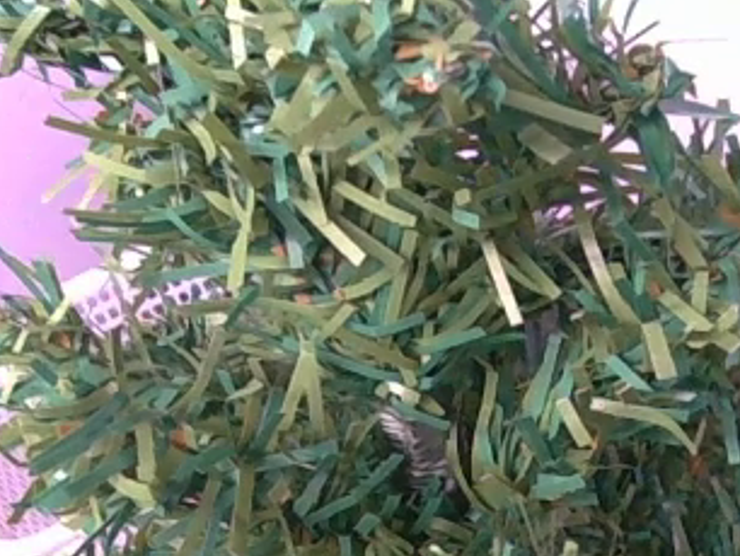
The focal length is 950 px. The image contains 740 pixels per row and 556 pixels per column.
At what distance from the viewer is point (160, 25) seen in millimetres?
125

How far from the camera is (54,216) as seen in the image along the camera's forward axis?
859 mm

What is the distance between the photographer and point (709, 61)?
0.603 meters

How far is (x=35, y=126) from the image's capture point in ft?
2.734

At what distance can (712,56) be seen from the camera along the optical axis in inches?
23.61

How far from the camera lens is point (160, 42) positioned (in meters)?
0.124

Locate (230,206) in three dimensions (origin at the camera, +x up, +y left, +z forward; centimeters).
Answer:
(1.0, 1.9, 13.1)

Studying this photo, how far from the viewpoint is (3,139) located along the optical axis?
811mm

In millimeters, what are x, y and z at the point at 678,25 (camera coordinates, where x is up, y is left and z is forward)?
(155, -191, 602)

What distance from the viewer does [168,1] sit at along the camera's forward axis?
123mm

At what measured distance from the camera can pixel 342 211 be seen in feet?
0.425

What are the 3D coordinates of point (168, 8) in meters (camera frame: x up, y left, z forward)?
(0.034, 0.026, 0.124)
